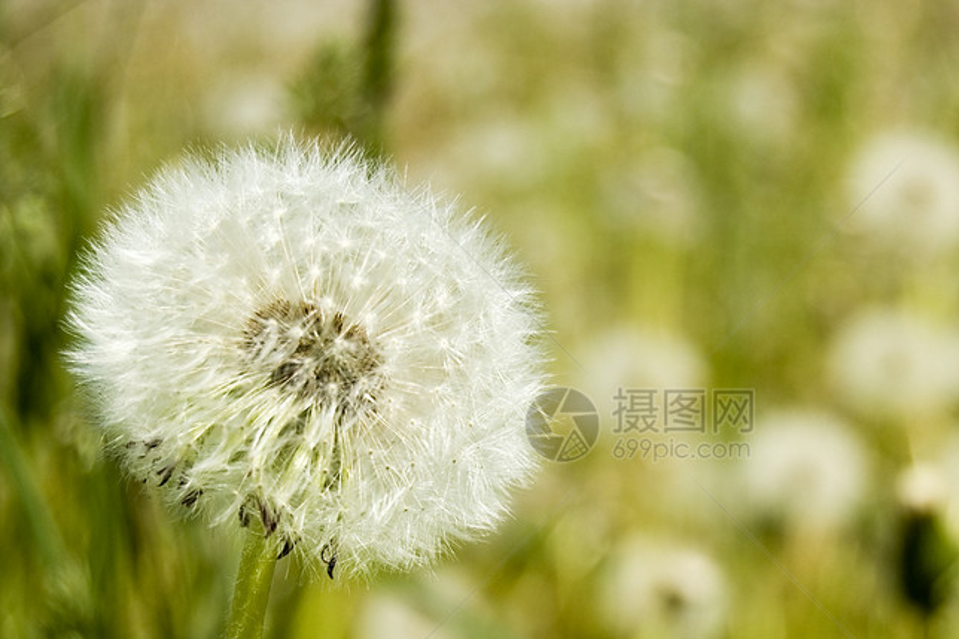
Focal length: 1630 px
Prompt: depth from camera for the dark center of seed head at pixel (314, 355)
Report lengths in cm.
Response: Around 16.2 cm.

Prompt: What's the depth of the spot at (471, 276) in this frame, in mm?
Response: Around 169 mm.

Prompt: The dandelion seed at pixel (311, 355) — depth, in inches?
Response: Around 6.4 in.

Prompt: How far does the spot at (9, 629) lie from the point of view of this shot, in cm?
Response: Around 23.6 cm.

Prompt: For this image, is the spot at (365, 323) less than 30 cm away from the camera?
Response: Yes.

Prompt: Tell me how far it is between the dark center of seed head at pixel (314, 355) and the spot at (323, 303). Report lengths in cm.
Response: Around 0.6 cm.

